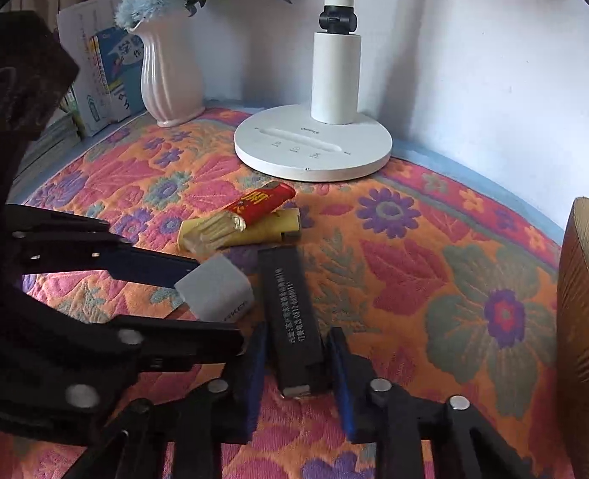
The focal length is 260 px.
(1) For the log: distance between the point at column 436, row 375 and the black lighter at column 292, row 316? Give it in cm.
Solution: About 8.0 cm.
(2) How far from the camera would you say the pink vase at column 171, row 78 is? Give it in cm.
Solution: About 26.3 cm.
(3) Kindly provide the distance between the pink vase at column 171, row 78 and the point at column 196, row 304. Give it in cm.
Solution: About 30.8 cm.
(4) which of the point at column 334, row 473 and the point at column 436, row 375 does the camera see from farther away
Solution: The point at column 436, row 375.
(5) Which object, the point at column 220, row 170 or the point at column 298, row 342, has more distance to the camera?
Solution: The point at column 220, row 170.
(6) Depth check: which is nearer the camera, the point at column 242, row 358 or the black lighter at column 292, row 316?
Solution: The point at column 242, row 358.
(7) Work out whether the point at column 196, row 304 or the point at column 97, row 108 is the more distant one.
Solution: The point at column 97, row 108.
